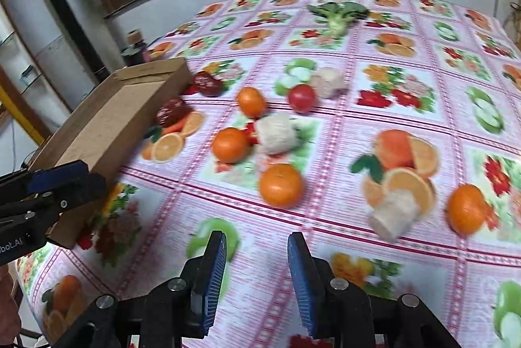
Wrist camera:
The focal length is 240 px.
Not the pixel distance, the real one: how far is the worktop @ 387,252 from the red tomato @ 302,98?
Answer:
Close to 15.8 centimetres.
How wide does the hand have to open to take the red tomato @ 302,98?
Answer:
3.0 centimetres
In this image, which is closer: the red tomato @ 302,98 or the worktop @ 387,252?
Answer:
The worktop is closest.
